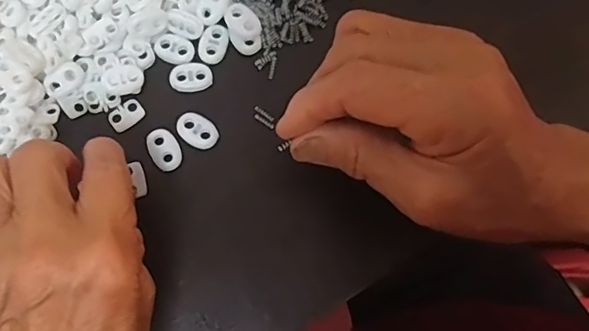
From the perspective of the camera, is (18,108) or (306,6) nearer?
(18,108)

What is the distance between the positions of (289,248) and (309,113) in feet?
0.272

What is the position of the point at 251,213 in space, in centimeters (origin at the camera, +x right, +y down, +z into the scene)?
(-2.3, 2.4, 26.5)

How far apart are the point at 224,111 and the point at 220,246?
0.228 feet

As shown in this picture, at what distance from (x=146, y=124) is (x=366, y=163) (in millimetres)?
118

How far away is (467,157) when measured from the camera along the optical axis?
19.0cm

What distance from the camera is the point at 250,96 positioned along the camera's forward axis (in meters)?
0.274

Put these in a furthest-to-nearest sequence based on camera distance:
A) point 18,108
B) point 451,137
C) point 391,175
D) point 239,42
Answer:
point 239,42
point 18,108
point 391,175
point 451,137

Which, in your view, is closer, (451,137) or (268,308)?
(451,137)

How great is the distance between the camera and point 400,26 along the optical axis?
0.218 meters

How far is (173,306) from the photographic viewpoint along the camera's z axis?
0.248m

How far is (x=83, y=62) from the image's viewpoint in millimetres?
256

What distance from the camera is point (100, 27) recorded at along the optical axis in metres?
0.252

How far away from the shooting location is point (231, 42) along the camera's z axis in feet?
0.905

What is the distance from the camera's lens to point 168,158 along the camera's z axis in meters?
0.258

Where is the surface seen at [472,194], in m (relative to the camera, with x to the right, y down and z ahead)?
(0.062, 0.010, 0.200)

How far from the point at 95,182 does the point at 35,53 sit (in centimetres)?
9.2

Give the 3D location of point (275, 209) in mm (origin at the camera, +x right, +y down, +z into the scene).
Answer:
(-11, 22, 267)

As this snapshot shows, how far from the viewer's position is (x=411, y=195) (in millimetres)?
203

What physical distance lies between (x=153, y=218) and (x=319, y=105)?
0.107 metres

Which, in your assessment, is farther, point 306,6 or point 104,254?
point 306,6

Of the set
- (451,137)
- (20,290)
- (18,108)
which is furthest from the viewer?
(18,108)
